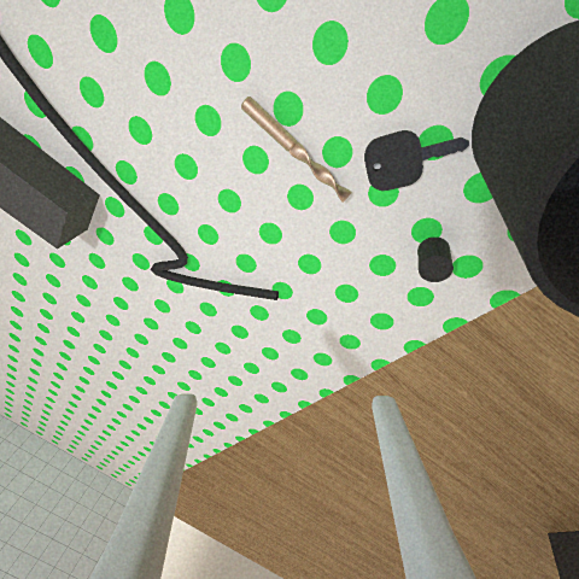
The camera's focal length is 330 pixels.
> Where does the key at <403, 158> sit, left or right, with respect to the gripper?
right
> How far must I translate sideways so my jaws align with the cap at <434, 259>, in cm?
right 7.7
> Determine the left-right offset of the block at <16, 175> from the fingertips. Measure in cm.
left 16.7
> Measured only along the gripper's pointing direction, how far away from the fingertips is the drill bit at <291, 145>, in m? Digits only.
0.113
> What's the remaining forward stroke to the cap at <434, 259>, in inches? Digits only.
3.1
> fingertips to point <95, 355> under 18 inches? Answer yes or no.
Yes.
